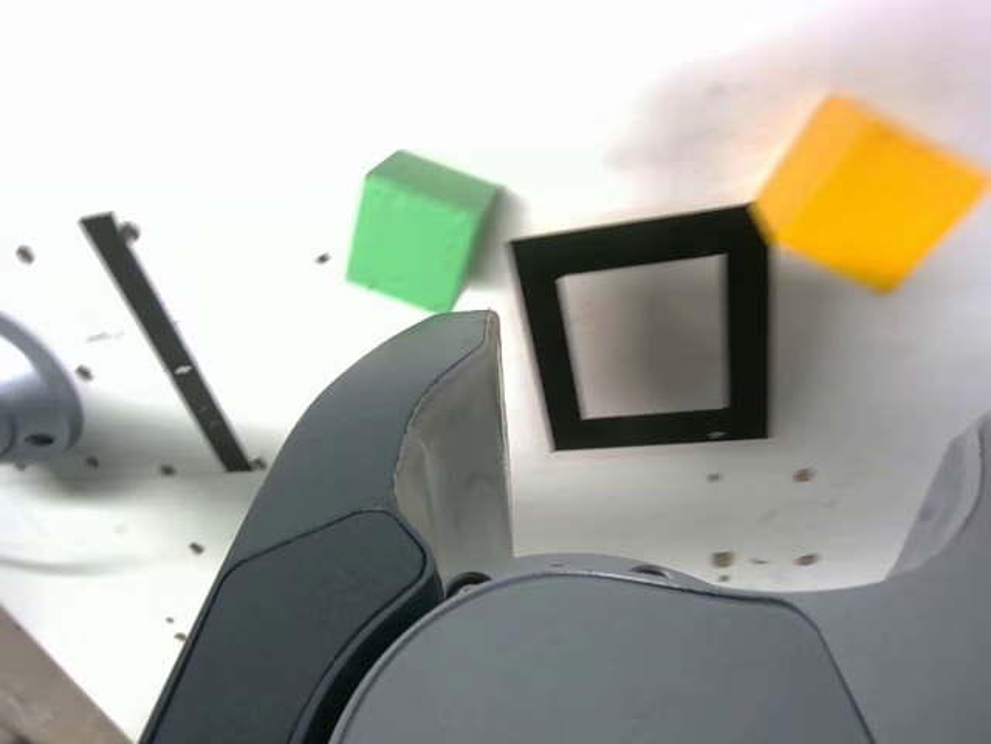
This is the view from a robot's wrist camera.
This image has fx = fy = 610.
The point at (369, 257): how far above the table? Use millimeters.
40 mm.
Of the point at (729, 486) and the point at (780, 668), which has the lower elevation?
The point at (729, 486).
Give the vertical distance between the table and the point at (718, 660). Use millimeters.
191 mm.
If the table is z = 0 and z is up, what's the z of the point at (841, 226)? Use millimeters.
40 mm.
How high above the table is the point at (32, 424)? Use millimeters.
18 mm.
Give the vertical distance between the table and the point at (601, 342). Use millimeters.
0 mm.
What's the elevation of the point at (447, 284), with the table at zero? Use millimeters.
40 mm.
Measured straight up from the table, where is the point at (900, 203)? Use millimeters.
40 mm.
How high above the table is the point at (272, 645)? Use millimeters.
192 mm.
